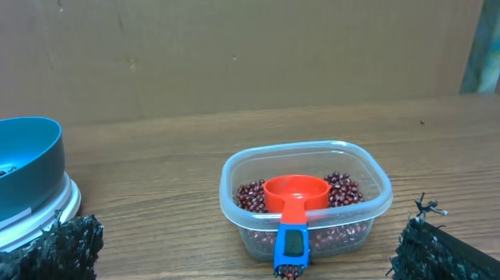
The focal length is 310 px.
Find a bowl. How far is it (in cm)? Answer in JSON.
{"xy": [2, 145], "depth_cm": 39.5}
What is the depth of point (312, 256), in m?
0.294
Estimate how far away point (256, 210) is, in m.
0.318
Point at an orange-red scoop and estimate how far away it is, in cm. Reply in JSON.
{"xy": [303, 189], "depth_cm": 33.1}
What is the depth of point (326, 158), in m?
0.359
